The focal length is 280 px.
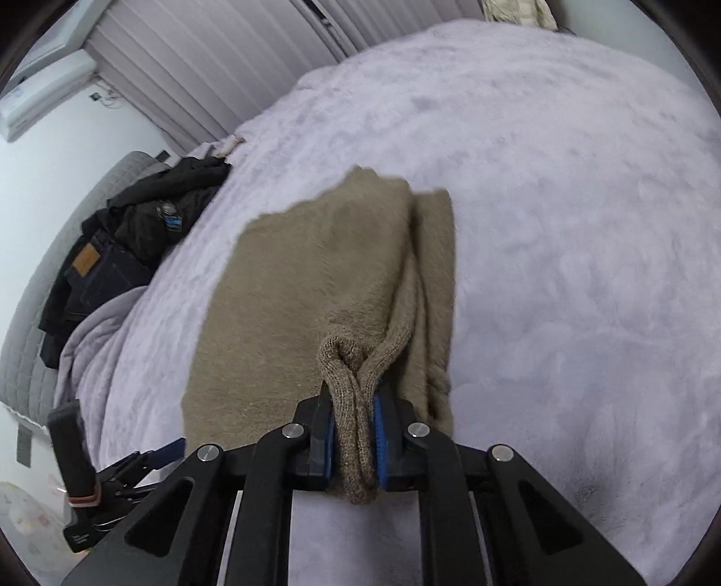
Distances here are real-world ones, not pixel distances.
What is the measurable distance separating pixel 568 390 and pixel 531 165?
0.569 ft

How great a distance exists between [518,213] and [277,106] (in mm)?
1304

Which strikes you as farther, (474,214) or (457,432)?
(474,214)

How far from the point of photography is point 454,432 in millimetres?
116

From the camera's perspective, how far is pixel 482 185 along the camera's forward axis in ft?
0.61

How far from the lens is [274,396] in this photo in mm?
160

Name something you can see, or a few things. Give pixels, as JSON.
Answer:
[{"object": "sweater", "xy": [325, 280]}, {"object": "bed cover", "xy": [586, 225]}]

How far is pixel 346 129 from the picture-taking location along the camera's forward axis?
1.261ft

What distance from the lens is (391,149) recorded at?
0.28 meters

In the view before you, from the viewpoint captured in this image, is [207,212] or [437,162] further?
[207,212]

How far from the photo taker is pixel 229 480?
0.06m

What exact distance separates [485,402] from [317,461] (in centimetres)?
8.6

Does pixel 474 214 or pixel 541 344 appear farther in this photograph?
pixel 474 214

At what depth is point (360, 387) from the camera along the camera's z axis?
0.10m

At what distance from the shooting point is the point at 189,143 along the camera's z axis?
1.62 metres

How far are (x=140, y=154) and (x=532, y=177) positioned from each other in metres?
2.02

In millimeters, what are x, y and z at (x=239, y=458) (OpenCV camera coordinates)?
(-34, 45, 70)

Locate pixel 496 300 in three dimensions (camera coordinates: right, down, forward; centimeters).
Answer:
(7.9, -0.4, 13.8)
